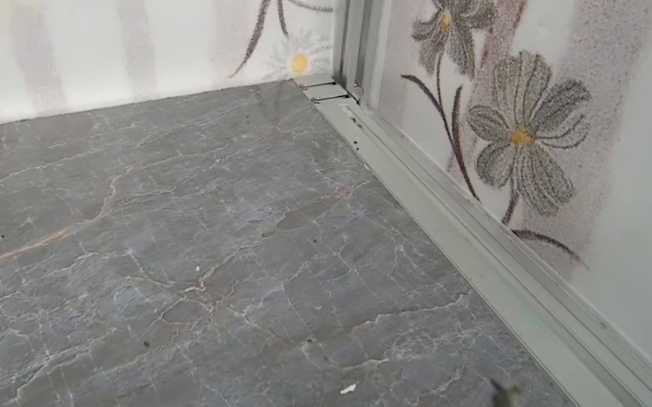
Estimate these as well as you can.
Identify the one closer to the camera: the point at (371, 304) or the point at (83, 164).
the point at (371, 304)
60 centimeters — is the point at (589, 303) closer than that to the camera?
yes
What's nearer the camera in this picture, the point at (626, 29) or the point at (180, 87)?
the point at (626, 29)
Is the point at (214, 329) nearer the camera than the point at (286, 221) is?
yes
